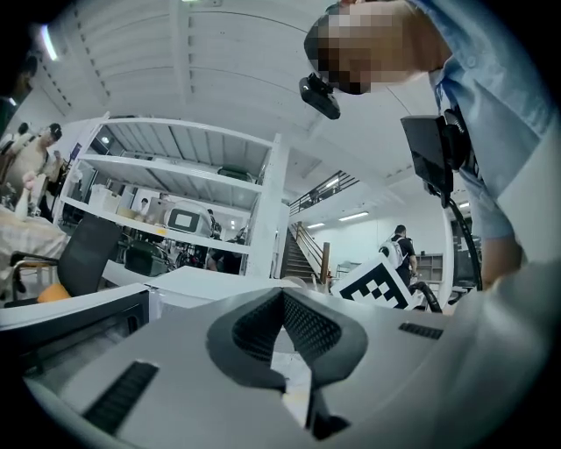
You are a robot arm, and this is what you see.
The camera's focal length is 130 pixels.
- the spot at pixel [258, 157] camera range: 118 cm
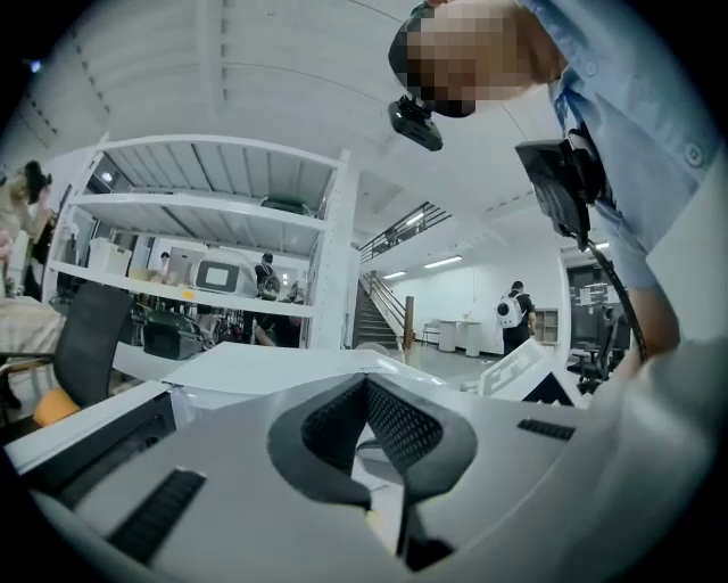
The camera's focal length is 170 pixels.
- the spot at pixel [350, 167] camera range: 142 cm
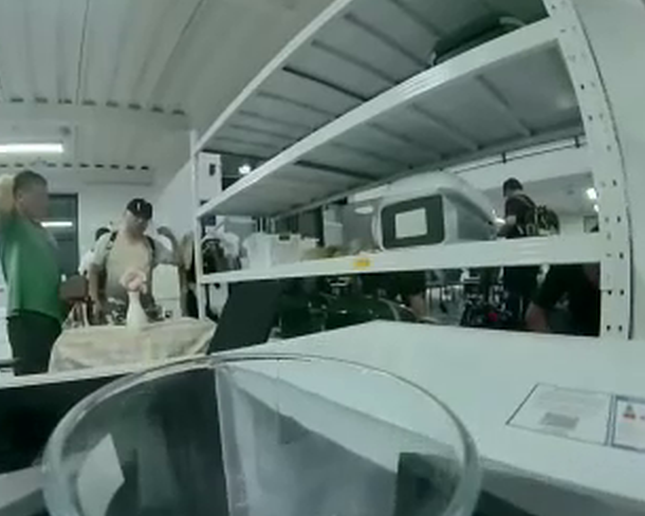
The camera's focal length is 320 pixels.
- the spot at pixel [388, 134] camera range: 107 cm
